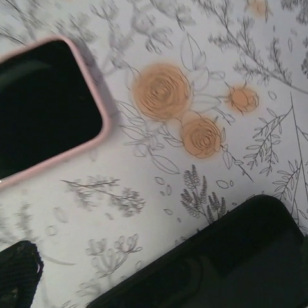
The sideways correction needed to align the end effector with the black phone seen at (227,256) is 36 mm to the right.
The black phone seen at (227,256) is at a depth of 178 mm.
In the wrist camera image, pointing straight at the black phone seen at (227,256) requires the gripper to move down.
